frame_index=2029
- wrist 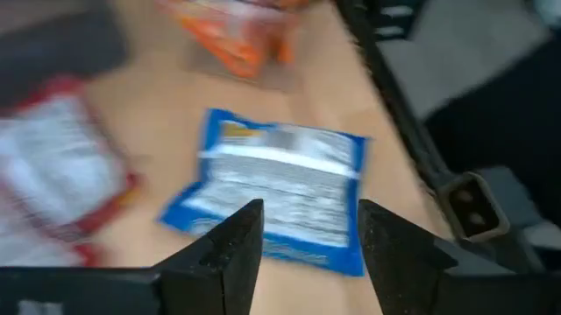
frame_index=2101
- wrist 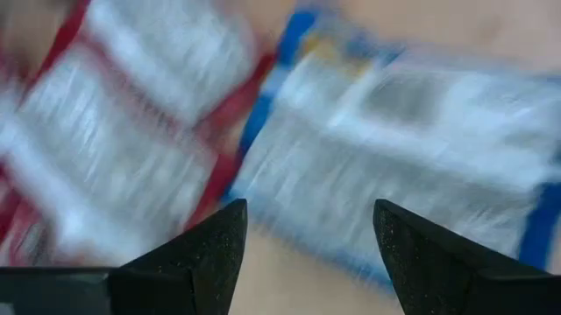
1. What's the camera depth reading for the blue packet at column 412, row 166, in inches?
about 5.0 inches
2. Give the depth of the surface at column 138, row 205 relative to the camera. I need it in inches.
about 5.5 inches
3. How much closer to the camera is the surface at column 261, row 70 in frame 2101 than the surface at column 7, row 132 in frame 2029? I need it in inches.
2.5 inches
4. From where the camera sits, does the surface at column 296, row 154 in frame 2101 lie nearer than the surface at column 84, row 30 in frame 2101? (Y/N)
Y
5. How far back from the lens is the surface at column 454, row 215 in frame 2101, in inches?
about 4.9 inches
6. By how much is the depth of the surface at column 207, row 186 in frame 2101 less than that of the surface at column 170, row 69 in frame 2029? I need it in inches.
6.4 inches
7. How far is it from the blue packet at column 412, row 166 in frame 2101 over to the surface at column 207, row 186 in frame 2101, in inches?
about 4.0 inches
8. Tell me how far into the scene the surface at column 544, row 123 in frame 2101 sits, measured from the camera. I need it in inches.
about 4.6 inches
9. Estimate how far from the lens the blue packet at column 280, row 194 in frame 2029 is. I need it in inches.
about 8.4 inches
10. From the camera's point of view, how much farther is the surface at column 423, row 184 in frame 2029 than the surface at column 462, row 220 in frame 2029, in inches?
about 1.6 inches
